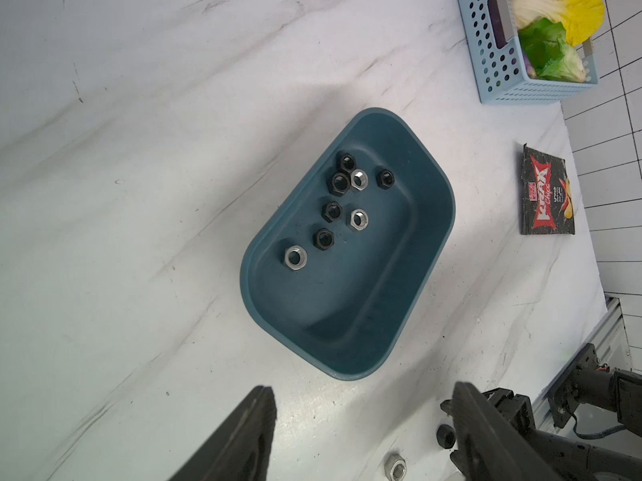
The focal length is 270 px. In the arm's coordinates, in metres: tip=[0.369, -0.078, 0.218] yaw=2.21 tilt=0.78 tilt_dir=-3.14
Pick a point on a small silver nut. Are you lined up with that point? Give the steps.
Small silver nut: pixel (397, 465)
Going straight down, the gripper lands at: (268, 332)
Error right in the image ≈ 0.172 m
Error up in the image ≈ -0.171 m
Image right, in the arm's axes = (cos(yaw), sin(yaw)) = (cos(2.21), sin(2.21)) = (-0.597, 0.803)
Image up, in the arm's axes = (-sin(yaw), cos(yaw)) = (-0.803, -0.597)
Move = error right * image right + error up * image up = 0.172 * (-0.597, 0.803) + (-0.171) * (-0.803, -0.597) = (0.035, 0.240) m
Target = tip + move = (0.369, -0.078) + (0.035, 0.240) = (0.404, 0.162) m
Length of the move = sqrt(0.035^2 + 0.240^2) = 0.243 m
Lined up (within 0.02 m)? 0.243 >= 0.02, so no
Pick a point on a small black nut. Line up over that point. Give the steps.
Small black nut: pixel (339, 182)
Going straight down, the gripper lands at: (268, 332)
Error right in the image ≈ 0.087 m
Error up in the image ≈ 0.144 m
Image right, in the arm's axes = (cos(yaw), sin(yaw)) = (cos(2.21), sin(2.21)) = (-0.597, 0.803)
Image up, in the arm's axes = (-sin(yaw), cos(yaw)) = (-0.803, -0.597)
Move = error right * image right + error up * image up = 0.087 * (-0.597, 0.803) + 0.144 * (-0.803, -0.597) = (-0.168, -0.016) m
Target = tip + move = (0.369, -0.078) + (-0.168, -0.016) = (0.201, -0.094) m
Length of the move = sqrt((-0.168)^2 + (-0.016)^2) = 0.169 m
Lined up before moving (within 0.02 m)? 0.169 >= 0.02, so no
